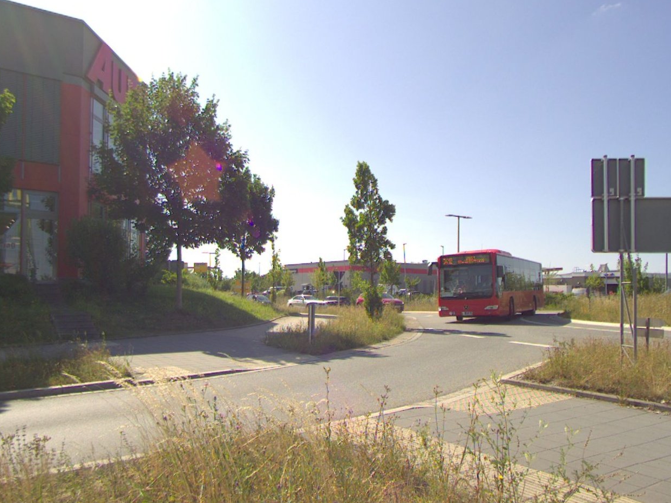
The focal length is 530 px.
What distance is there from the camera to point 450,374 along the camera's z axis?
8886 millimetres

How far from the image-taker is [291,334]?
43.3ft

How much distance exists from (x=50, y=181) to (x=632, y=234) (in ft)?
67.0

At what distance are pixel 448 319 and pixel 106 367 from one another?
1626cm

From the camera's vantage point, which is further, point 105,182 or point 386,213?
point 386,213

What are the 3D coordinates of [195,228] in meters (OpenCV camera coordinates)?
(-4.59, -0.73, 17.06)

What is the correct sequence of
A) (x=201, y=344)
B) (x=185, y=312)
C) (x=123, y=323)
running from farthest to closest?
(x=185, y=312)
(x=123, y=323)
(x=201, y=344)

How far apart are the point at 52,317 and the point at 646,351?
13840 millimetres

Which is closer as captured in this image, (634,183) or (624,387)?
(624,387)

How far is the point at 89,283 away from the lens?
65.6ft

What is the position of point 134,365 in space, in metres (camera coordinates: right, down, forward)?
(-3.80, 2.07, 9.64)

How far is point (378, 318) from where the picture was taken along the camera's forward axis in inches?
699

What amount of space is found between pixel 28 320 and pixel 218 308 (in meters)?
7.51

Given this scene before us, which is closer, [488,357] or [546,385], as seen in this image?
[546,385]

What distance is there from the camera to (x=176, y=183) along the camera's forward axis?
16.6 meters

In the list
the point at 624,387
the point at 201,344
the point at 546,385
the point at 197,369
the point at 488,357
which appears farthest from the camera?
the point at 201,344

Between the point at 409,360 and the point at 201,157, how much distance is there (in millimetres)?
9560

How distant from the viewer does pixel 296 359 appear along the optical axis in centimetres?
1106

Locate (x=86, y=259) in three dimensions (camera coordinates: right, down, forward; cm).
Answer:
(-949, 29, 1948)

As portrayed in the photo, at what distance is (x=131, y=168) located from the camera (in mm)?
16274

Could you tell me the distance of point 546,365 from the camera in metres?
8.26

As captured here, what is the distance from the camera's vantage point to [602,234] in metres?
9.46

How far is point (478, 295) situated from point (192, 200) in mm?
12563
